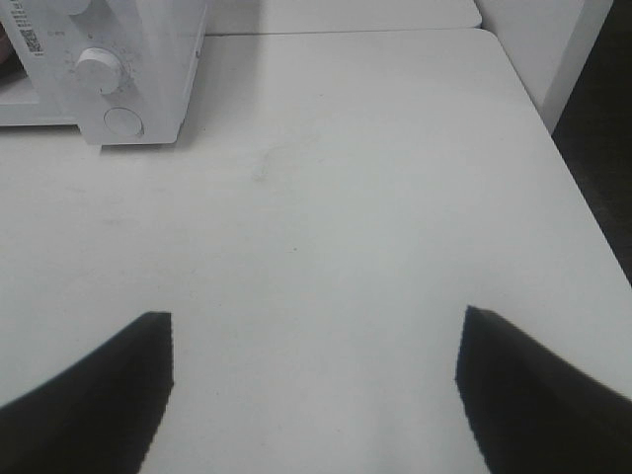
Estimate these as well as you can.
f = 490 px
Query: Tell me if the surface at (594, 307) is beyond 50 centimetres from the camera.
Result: No.
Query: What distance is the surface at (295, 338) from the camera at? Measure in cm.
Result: Close to 38.4 centimetres.
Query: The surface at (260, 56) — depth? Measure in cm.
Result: 65.9 centimetres.
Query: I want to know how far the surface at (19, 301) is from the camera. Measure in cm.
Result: Its depth is about 41.1 centimetres.
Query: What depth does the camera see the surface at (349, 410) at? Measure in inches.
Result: I'd estimate 13.7 inches.
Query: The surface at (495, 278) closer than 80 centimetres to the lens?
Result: Yes.
